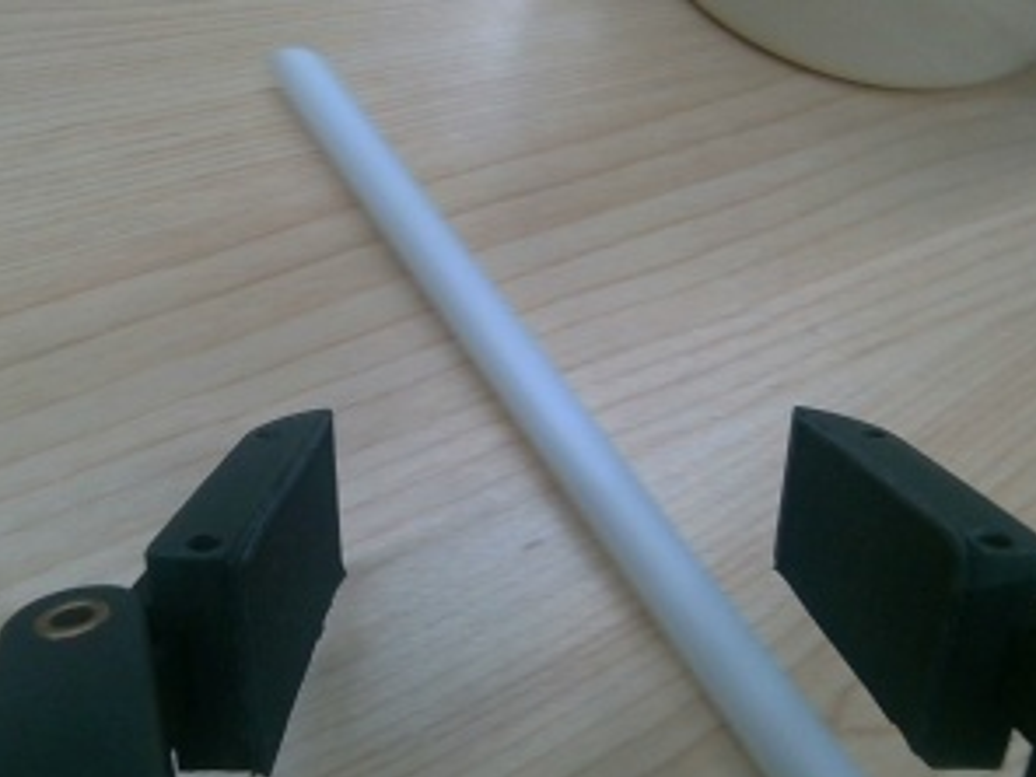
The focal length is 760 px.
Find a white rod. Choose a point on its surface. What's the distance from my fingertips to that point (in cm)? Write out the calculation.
Where the fingertips would meet: pixel (548, 470), depth ≈ 11.4 cm
White rod: pixel (565, 435), depth ≈ 14.5 cm
Forward = object depth − fingertip depth = 14.5 − 11.4 = 3.1 cm
Right of the fingertips ≈ 0.6 cm
Down from the fingertips ≈ -0.5 cm
Distance = √(forward² + right² + down²) = √(3.1² + 0.6² + (-0.5)²) = 3.2 cm
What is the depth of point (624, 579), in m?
0.140
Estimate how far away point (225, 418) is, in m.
0.142
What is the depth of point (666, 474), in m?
0.150
